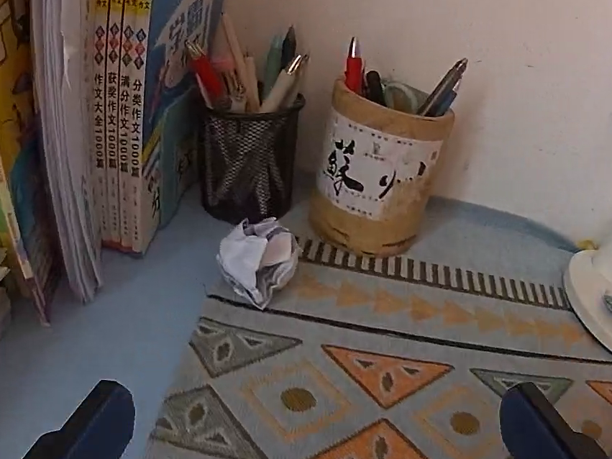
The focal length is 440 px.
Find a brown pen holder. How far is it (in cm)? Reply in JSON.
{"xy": [380, 155], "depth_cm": 30.3}
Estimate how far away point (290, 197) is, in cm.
38.9
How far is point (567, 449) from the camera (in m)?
0.074
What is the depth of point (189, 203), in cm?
37.8
